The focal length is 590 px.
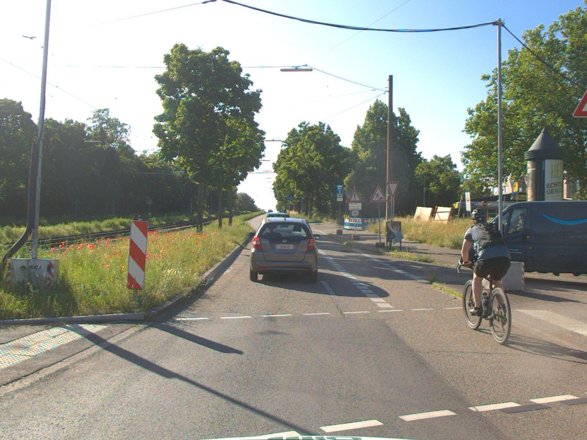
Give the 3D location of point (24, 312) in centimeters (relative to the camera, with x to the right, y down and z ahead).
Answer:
(-376, 124, 821)

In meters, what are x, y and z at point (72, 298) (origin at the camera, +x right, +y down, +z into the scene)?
(-3.35, 1.13, 8.92)

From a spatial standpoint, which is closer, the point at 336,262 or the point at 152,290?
the point at 152,290

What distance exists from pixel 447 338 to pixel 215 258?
10.8m

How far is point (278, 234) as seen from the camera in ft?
50.0

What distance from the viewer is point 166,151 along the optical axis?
28239mm

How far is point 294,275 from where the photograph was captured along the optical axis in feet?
45.7

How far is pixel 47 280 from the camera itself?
9353 millimetres

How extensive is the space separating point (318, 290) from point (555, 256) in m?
7.11

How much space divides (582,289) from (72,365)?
12.9 metres

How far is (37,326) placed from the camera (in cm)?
797

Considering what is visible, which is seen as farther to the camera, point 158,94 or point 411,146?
point 411,146

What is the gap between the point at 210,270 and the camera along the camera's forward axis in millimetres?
15101

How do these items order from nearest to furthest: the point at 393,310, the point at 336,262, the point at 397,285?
1. the point at 393,310
2. the point at 397,285
3. the point at 336,262

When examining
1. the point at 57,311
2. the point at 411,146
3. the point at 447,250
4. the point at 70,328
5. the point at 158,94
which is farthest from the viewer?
the point at 411,146

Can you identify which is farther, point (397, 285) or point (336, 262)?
point (336, 262)

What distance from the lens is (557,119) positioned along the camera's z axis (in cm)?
4239

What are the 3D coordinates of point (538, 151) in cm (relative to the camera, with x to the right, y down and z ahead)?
(1069, -286, 2606)

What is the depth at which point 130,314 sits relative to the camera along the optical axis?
8.65 m

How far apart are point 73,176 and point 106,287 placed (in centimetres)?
6556

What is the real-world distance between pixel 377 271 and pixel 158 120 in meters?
14.0

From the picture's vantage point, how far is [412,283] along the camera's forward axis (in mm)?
14997

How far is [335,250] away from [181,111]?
9.12 meters
